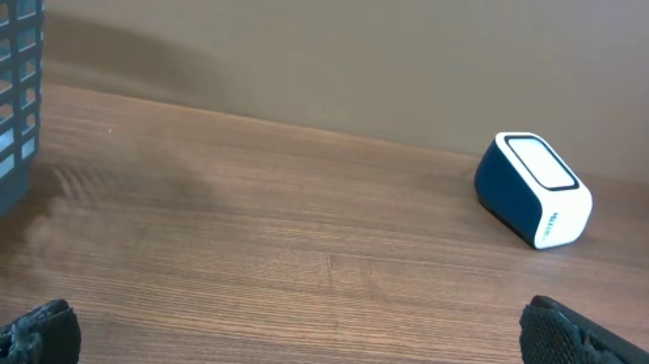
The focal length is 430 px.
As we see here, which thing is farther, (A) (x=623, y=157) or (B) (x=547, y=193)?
(A) (x=623, y=157)

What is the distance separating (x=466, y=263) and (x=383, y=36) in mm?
318

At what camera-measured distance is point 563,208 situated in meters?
0.465

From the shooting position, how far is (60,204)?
1.189ft

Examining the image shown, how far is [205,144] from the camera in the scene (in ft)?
1.688

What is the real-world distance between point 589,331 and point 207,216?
35.8cm

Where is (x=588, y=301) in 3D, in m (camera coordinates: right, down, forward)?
(0.254, 0.116, 0.424)

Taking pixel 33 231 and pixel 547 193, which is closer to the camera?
pixel 33 231

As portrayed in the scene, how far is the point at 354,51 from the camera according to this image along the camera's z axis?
58.2 centimetres

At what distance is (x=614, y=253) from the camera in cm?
51.6

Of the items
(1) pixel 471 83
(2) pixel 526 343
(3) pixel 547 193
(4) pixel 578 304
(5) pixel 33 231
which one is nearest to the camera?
(2) pixel 526 343

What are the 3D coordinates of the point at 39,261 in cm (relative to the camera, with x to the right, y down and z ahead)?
(-21.3, 5.9, 30.6)

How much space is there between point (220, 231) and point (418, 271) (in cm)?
18.6

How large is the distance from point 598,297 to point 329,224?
0.897ft

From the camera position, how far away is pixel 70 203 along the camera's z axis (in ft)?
1.204

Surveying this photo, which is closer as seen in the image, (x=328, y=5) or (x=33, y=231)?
(x=33, y=231)

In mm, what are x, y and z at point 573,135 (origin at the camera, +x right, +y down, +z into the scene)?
(386, -73, 677)

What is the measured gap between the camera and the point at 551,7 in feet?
1.861

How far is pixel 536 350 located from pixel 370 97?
1.830 feet

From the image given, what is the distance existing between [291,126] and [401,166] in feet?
0.549

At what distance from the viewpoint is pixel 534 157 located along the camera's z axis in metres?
0.500

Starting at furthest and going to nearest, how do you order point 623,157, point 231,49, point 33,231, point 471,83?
point 623,157, point 471,83, point 231,49, point 33,231

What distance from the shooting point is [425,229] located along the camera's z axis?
0.466m
